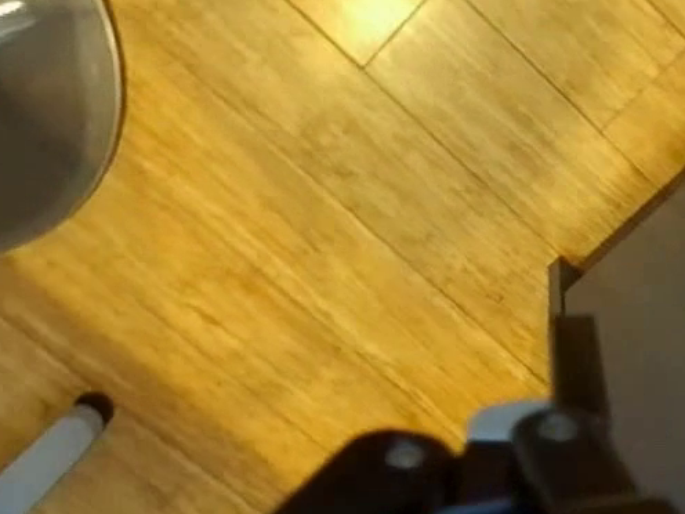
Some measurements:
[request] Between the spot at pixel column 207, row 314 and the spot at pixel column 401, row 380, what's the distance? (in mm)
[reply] My estimate is 262 millimetres.
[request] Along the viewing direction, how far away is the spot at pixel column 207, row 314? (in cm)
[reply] Somewhere near 135.0 centimetres.
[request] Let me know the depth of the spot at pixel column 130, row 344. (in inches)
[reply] Maybe 54.8 inches.
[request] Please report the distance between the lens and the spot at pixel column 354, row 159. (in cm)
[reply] About 122.1 centimetres from the camera.
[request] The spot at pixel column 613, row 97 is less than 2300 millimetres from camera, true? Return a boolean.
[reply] True
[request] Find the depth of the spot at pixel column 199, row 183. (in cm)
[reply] Close to 127.7 centimetres.
